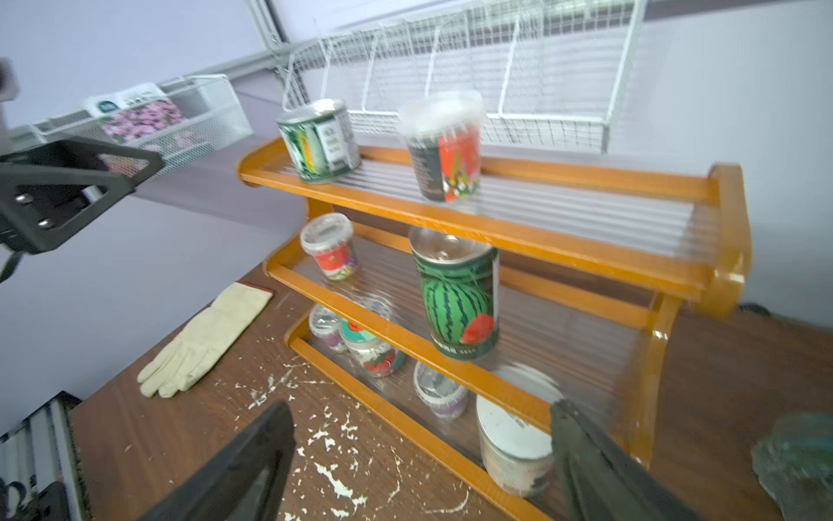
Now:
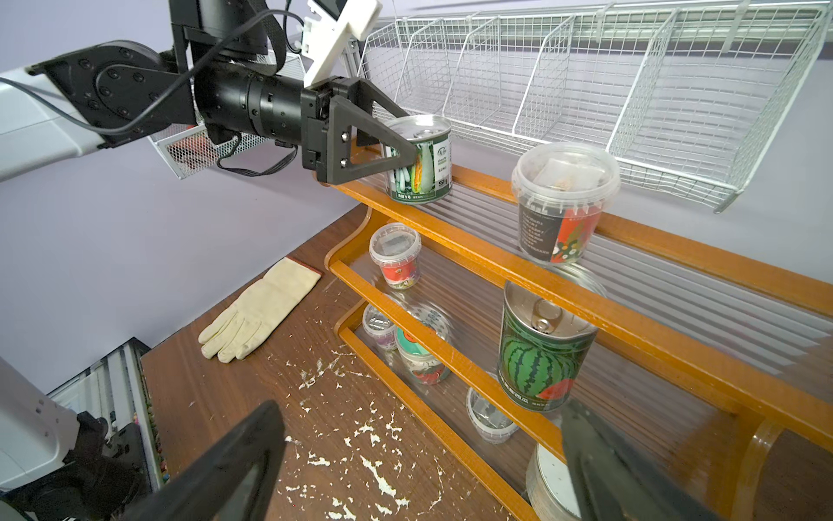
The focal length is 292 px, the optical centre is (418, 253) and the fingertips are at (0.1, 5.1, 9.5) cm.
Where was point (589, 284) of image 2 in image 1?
[481, 213]
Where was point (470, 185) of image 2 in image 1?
[383, 160]
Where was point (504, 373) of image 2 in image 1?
[431, 327]
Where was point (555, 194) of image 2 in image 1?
[428, 125]
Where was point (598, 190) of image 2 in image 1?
[462, 115]
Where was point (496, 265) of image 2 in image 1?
[397, 212]
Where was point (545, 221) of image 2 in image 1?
[427, 157]
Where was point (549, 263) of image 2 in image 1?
[446, 203]
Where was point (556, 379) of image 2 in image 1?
[471, 315]
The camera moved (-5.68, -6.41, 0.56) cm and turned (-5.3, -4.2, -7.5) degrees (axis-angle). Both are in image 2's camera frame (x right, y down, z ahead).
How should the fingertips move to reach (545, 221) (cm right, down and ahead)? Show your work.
Same point in image 1: (427, 157)
Lens distortion: small
Without the rotation = (427, 157) rotated by (5.3, 4.2, 7.5) degrees = (464, 129)
Parallax in y = 129 - 221 = -92 px
Pixels from centre = 129 - 253 = -124 px
Depth = (focal length * move down - pixels from centre * move ahead) / parallax = (292 * (-6.41) - (-124) * 0.56) / (-92) = (-1871.72 - (-69.44)) / (-92) = -1802.28 / (-92) = 19.6 cm
Right of the camera = (x - centre x) * depth / focal length = (545 - 418) * 19.6 / 292 = 8.5 cm
Down from the camera = (y - centre y) * depth / focal length = (221 - 253) * 19.6 / 292 = -2.1 cm
Offset = (right, down, depth) - fingertips = (8.5, -2.1, 19.6) - (0.1, 5.1, 9.5) = (8.4, -7.2, 10.1) cm
Between the fingers? no
